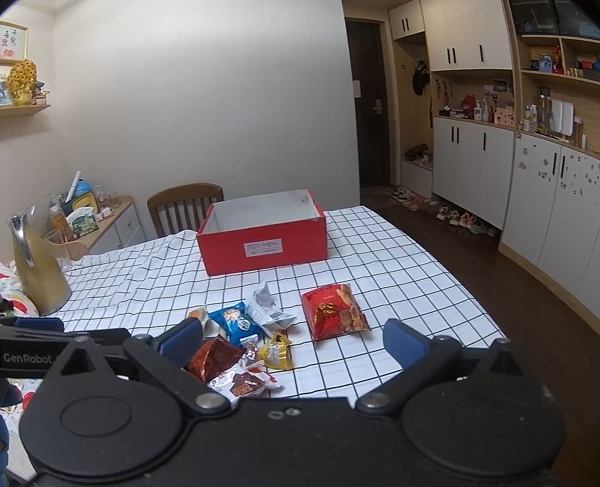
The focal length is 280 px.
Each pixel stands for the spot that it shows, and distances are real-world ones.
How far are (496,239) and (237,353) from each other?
246.3cm

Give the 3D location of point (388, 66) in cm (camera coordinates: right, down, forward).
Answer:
(108.0, -217.8, 254.2)

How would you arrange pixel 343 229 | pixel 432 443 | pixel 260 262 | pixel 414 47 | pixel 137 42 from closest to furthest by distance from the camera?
pixel 432 443 < pixel 260 262 < pixel 343 229 < pixel 137 42 < pixel 414 47

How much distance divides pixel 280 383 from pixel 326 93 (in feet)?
4.617

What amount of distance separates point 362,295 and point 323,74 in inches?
49.46

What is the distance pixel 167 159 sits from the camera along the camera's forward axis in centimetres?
128.8

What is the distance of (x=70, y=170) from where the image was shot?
44.60 inches

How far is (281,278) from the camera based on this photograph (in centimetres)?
58.9

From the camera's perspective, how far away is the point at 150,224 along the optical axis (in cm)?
142.2

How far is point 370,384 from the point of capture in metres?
0.341

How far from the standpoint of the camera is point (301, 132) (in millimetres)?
1374

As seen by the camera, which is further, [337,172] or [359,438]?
[337,172]

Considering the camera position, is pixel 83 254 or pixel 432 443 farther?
pixel 83 254

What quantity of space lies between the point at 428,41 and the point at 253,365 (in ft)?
9.519

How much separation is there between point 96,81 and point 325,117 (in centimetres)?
127.9

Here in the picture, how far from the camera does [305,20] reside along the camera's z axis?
1.066 meters

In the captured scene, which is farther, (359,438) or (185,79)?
(185,79)

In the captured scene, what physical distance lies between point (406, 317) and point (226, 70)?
1.350 meters

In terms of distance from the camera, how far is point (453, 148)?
2.087 m

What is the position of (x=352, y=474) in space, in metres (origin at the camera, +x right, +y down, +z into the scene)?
(0.010, 0.038, 0.036)

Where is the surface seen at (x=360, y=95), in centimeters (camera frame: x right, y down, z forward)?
(75.6, -183.0, 275.7)

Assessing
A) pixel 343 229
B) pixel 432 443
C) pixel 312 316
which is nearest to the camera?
pixel 432 443

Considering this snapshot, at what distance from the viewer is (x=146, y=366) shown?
0.216 ft
